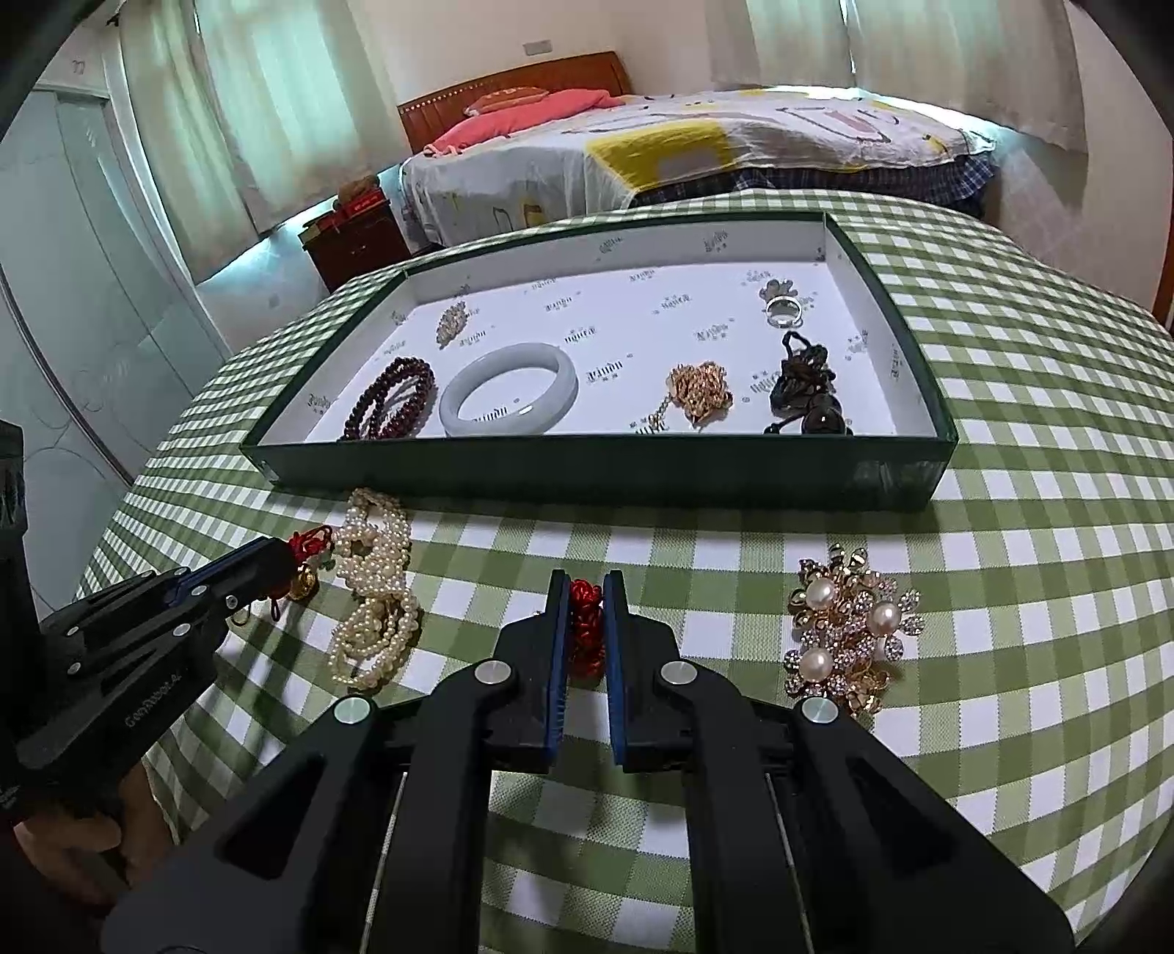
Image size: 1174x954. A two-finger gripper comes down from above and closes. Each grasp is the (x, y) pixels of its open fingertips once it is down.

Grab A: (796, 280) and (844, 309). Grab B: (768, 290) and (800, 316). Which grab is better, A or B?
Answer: B

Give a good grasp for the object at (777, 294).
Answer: [[763, 284], [804, 322]]

